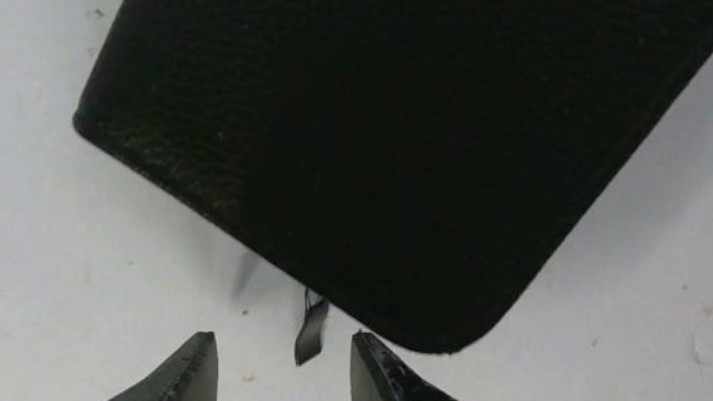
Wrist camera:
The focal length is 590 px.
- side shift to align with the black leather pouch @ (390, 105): right: 0.9 in
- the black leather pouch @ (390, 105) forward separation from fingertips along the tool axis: 0.8 in
